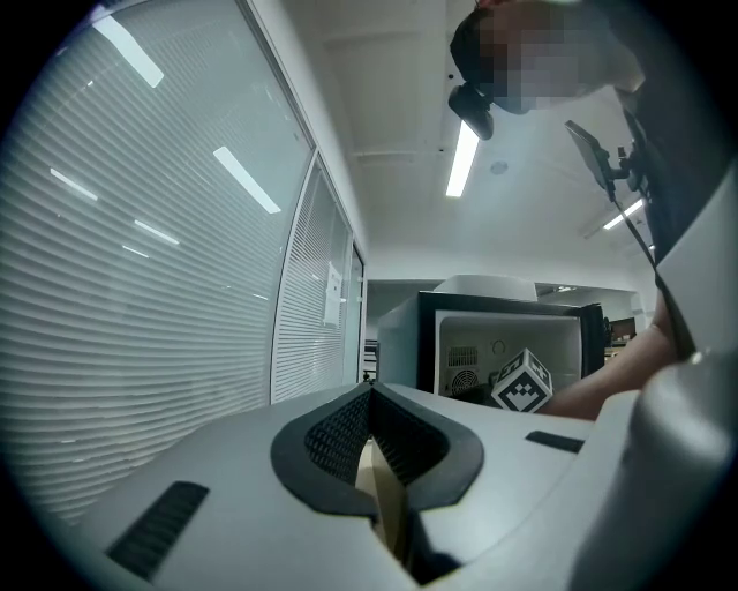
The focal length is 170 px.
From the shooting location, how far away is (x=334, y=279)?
4.845 feet

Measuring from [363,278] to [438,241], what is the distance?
1.470 m

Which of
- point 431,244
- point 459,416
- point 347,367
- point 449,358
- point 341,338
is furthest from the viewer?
point 431,244

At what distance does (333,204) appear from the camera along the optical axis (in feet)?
4.772

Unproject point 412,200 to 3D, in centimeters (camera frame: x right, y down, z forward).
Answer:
(73.0, -168.2, 267.6)

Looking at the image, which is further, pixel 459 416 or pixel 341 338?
pixel 341 338

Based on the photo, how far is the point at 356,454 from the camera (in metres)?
0.085

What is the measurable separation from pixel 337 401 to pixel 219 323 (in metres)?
0.596

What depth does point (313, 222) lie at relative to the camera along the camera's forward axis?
107.8 cm

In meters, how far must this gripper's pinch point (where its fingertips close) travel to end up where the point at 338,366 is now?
1.592

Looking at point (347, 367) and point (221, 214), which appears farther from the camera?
point (347, 367)

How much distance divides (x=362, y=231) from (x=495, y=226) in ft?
8.307

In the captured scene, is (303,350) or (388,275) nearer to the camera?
(303,350)

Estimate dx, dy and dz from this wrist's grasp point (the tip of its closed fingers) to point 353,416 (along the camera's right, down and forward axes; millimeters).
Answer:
(-17, 12, -23)

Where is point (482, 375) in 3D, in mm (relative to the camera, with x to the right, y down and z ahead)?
(305, 205, 401)

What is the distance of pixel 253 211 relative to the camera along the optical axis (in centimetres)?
57.4

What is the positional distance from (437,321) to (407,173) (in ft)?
9.121

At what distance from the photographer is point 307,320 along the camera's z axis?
3.363 ft

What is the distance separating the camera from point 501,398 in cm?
19.7

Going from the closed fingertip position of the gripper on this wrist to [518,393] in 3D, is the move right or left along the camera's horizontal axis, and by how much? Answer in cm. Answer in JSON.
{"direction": "right", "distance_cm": 19.8}

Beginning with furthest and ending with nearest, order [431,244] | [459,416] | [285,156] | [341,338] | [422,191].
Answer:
[431,244]
[422,191]
[341,338]
[285,156]
[459,416]

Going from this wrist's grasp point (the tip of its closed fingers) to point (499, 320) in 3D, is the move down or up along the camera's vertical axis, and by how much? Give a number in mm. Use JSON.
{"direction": "up", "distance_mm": 23}

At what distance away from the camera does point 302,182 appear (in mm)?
886

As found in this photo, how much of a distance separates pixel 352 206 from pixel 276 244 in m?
1.461

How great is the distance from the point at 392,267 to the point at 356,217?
1.075 m

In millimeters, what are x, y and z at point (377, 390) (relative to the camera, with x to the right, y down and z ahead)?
(5, 54, 98)

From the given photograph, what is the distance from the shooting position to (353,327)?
241.5cm
